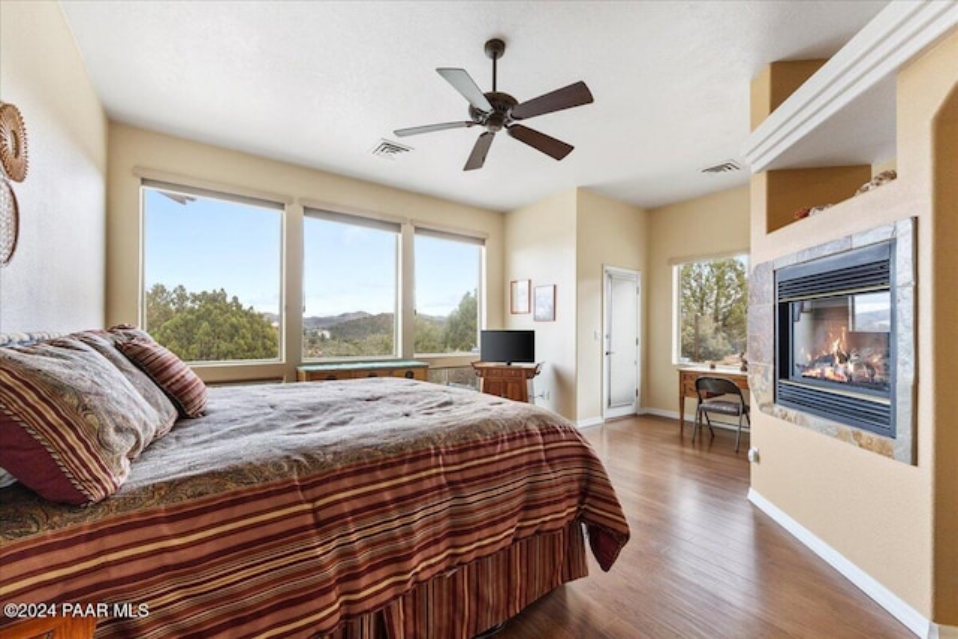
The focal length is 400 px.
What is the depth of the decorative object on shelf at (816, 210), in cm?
239.6
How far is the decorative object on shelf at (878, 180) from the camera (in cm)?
185.4
